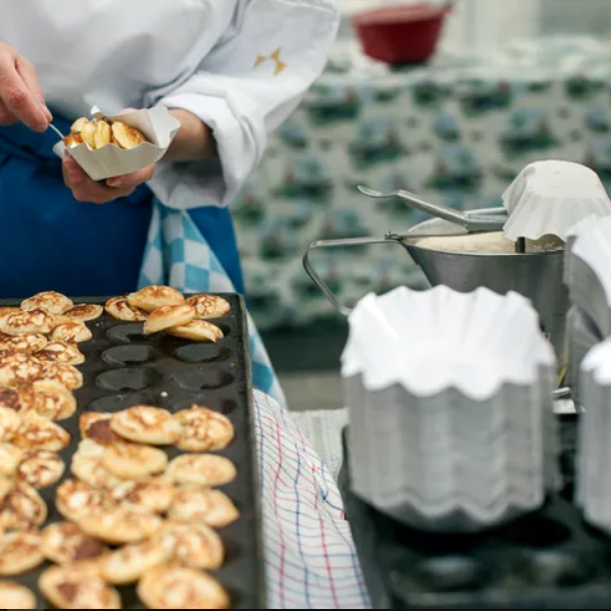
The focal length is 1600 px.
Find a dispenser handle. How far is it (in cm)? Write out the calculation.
Pixel: (338, 245)
Edges: (316, 285), (396, 238)
Size in the image = sqrt((396 - 316)**2 + (285 - 238)**2) = 93 px
True size ~ 11.0 cm
Distance = focal length * true size / size in the image = 1600 * 11.0 / 93 = 189.2 cm
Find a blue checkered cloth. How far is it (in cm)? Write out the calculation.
Pixel: (199, 275)
Edges: (152, 216), (285, 408)
Size in the image = sqrt((285 - 152)**2 + (408 - 216)**2) = 234 px
True size ~ 33.9 cm
Distance = focal length * true size / size in the image = 1600 * 33.9 / 234 = 231.8 cm
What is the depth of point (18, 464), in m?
1.64
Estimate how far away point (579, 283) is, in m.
1.60
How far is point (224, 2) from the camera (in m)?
2.28
